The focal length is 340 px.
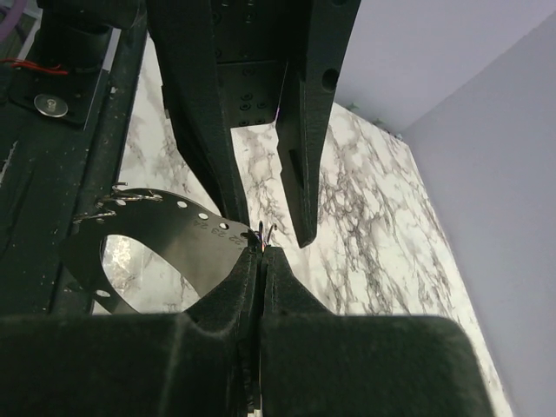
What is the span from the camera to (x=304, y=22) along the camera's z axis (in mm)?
133

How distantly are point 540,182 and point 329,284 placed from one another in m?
0.506

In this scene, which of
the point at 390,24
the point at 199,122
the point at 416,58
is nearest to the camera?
the point at 199,122

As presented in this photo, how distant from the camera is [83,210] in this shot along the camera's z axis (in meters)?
0.339

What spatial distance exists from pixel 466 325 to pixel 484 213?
9.79 inches

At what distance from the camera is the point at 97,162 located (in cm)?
37.8

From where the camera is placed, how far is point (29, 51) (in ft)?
1.216

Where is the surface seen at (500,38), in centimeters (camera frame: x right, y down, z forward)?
(49.7, -38.9, 75.9)

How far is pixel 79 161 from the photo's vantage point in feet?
1.153

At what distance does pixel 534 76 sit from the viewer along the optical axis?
71.8 cm

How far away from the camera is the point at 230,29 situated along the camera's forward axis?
0.133 metres

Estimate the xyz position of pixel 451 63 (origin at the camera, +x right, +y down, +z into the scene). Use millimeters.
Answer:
(406, -350, 802)

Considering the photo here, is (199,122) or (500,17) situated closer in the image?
(199,122)

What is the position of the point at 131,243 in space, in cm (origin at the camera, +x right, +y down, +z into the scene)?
(-15.0, 3.3, 34.0)

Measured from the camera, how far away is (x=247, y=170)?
0.495 metres

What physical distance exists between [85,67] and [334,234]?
1.322 feet

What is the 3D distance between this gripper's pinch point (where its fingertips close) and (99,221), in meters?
0.082

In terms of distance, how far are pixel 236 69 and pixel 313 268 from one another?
0.362 m

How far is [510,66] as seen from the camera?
76.6cm

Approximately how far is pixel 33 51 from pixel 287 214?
1.182 ft

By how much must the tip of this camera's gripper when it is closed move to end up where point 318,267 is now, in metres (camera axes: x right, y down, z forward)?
(0.059, 0.060, 0.335)

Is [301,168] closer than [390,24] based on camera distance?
Yes

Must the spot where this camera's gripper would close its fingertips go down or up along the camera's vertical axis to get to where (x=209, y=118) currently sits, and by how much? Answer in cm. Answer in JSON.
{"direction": "up", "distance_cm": 5.7}

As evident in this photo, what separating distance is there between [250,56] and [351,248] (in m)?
0.445

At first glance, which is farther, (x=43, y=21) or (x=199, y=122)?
(x=43, y=21)

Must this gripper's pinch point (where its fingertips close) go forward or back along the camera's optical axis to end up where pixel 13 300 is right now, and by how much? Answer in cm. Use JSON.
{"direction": "forward", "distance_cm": 11.5}

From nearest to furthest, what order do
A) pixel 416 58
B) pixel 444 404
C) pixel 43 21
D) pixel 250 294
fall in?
pixel 444 404
pixel 250 294
pixel 43 21
pixel 416 58
